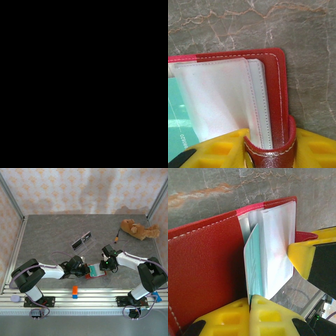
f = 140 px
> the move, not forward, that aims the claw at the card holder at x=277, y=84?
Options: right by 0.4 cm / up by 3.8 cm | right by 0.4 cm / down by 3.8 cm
right by 0.4 cm / up by 3.8 cm
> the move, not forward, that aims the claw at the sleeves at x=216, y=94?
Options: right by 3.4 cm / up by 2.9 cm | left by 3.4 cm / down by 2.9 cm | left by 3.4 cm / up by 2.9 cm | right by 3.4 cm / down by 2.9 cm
left by 3.4 cm / up by 2.9 cm
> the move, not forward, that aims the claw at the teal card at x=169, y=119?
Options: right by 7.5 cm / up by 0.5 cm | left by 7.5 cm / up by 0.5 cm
left by 7.5 cm / up by 0.5 cm
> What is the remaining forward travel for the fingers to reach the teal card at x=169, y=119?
0.9 cm.
